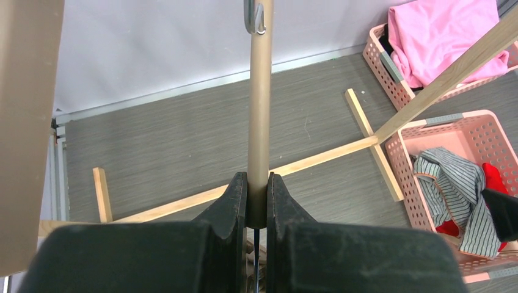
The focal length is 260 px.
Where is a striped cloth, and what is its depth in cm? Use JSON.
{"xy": [450, 177], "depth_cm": 47.2}
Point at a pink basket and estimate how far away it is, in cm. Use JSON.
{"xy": [468, 132], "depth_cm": 59.1}
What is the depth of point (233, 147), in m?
0.600
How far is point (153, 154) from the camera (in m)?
0.594
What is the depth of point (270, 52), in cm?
12.5
